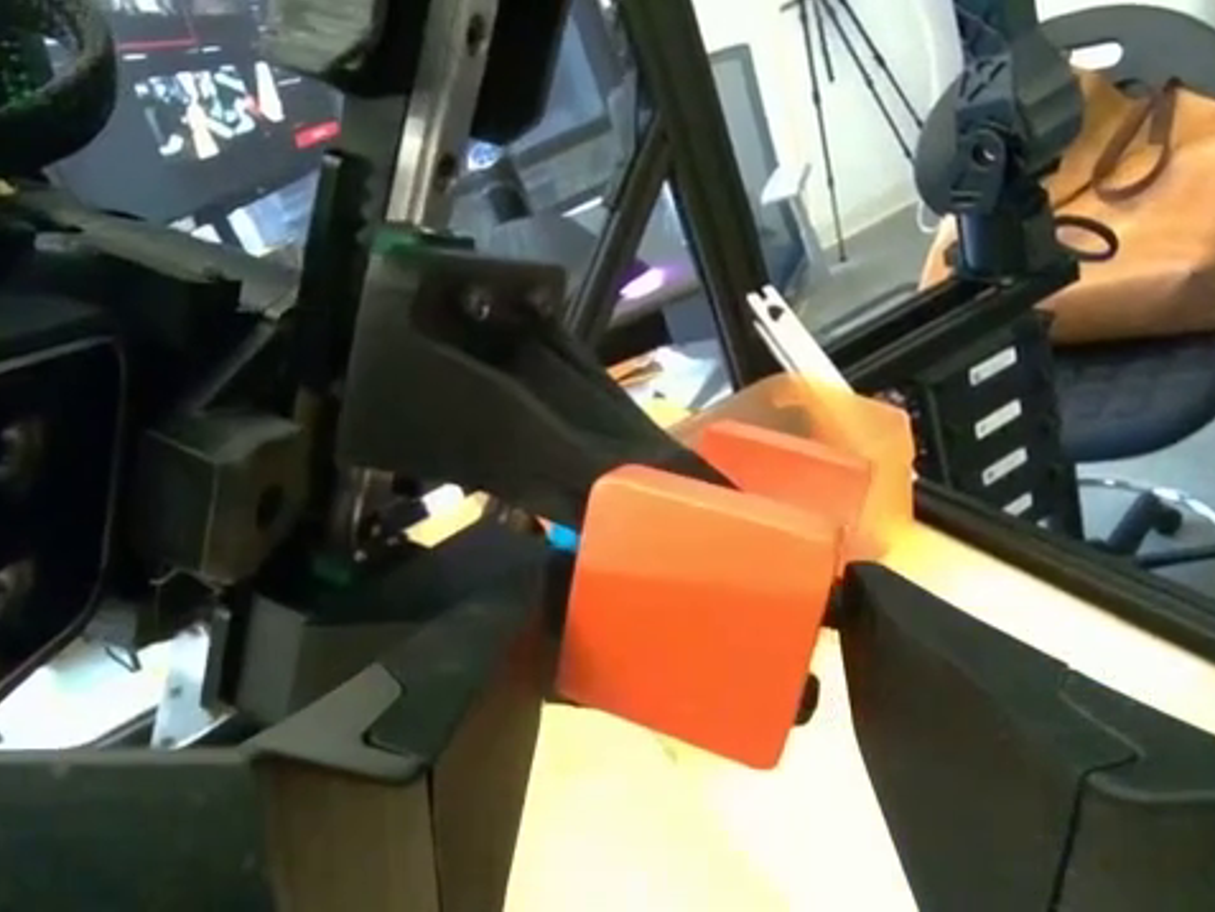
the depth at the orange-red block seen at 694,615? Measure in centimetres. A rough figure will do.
10 centimetres, roughly.
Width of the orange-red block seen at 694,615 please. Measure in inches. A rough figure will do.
Approximately 1 inch.
